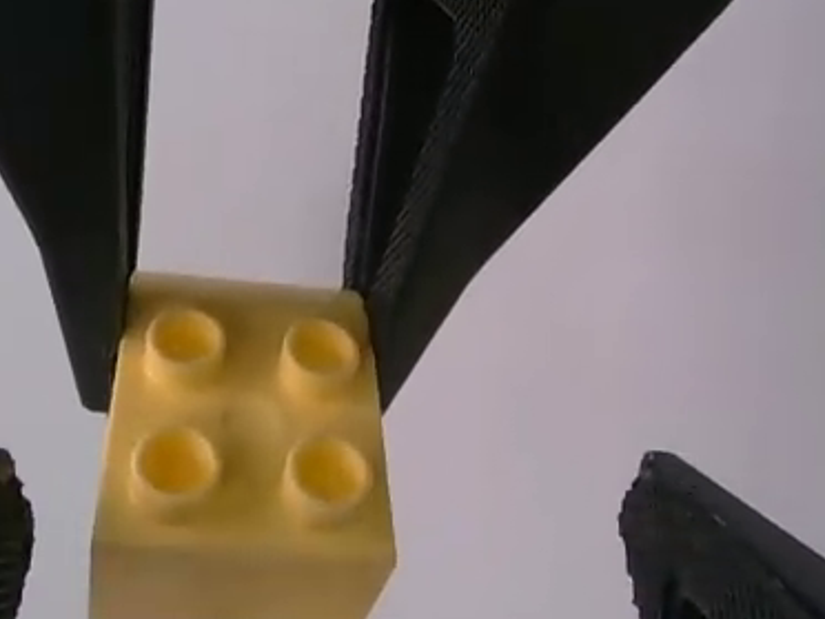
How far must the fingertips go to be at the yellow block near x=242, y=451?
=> About 10 mm.
